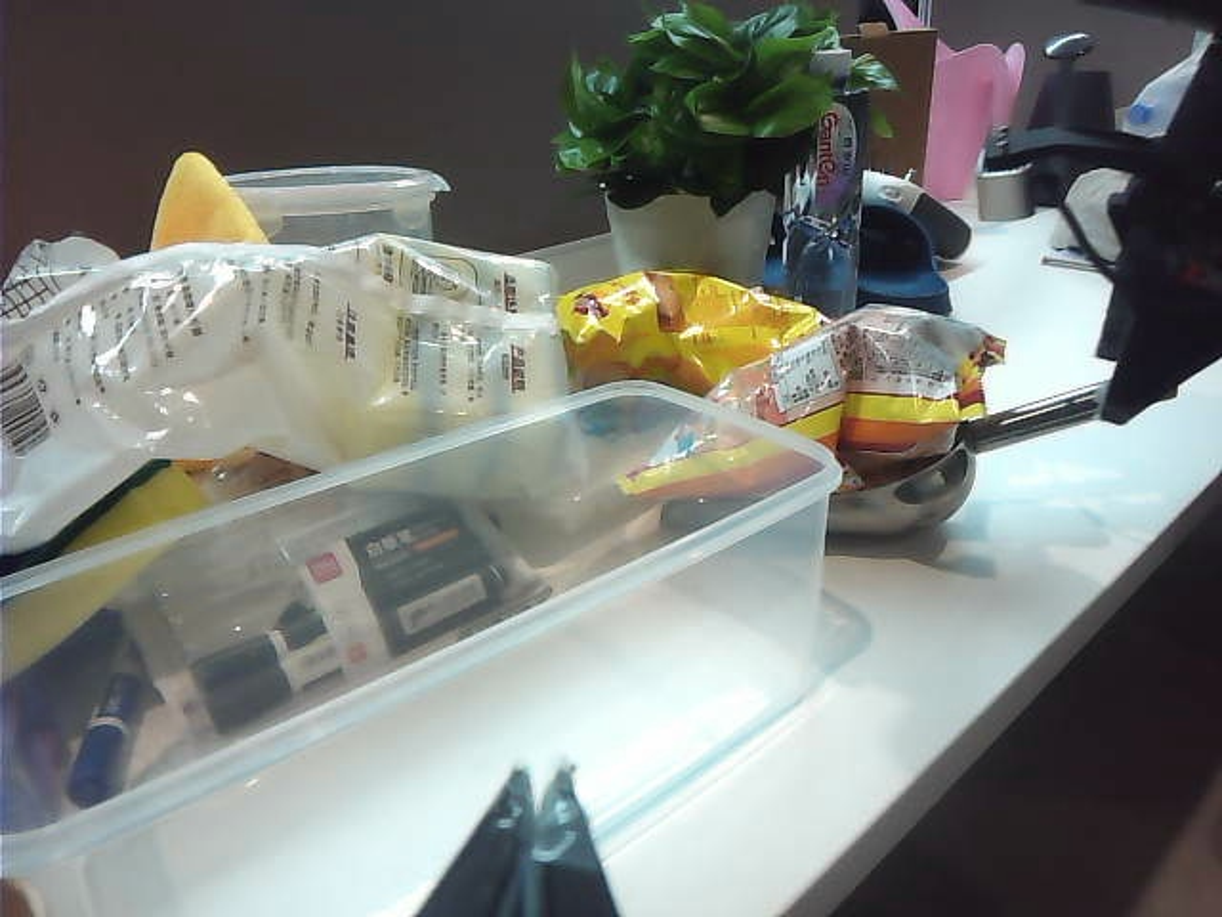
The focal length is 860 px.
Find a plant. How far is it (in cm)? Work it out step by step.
Location: (711, 109)
Opposite edges: (564, 92), (821, 113)
Span in pixels = sqrt((821 - 564)^2 + (113 - 92)^2) = 258 px
Real span ≈ 20.2 cm
Distance from the camera = focal length * real span / span in pixels = 860 * 20.2 / 258 = 67.3 cm
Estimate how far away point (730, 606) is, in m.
0.379
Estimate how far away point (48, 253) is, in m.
0.369
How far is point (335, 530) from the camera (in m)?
0.356
